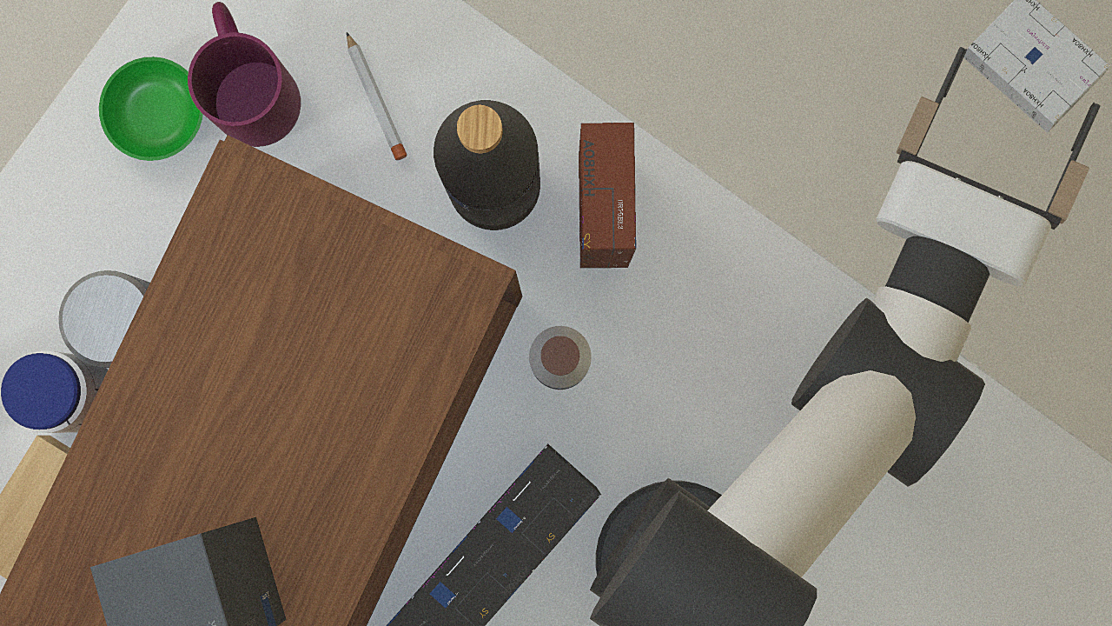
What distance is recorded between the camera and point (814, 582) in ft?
5.116

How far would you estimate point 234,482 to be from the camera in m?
1.301

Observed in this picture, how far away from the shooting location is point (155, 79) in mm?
1579

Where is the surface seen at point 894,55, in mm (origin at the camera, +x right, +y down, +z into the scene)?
(440, -335, 2500)

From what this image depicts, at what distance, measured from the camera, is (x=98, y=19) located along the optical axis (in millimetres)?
2504

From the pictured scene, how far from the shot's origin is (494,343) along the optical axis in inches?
61.47

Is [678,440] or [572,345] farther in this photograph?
[678,440]

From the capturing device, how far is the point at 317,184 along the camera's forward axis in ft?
4.304

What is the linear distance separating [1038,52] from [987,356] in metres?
1.070

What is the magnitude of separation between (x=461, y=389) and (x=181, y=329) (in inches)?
12.33

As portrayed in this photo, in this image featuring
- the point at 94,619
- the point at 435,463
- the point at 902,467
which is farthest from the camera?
the point at 435,463

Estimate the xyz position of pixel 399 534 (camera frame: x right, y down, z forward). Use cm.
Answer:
(-12.6, 17.8, 155.2)

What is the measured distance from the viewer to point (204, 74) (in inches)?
59.67

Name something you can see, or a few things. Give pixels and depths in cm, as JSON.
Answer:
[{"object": "jar", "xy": [50, 391], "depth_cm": 144.5}]

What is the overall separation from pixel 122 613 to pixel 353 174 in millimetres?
569

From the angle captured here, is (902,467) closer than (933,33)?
Yes

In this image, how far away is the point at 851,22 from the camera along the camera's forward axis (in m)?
2.503

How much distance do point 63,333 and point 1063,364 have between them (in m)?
1.444
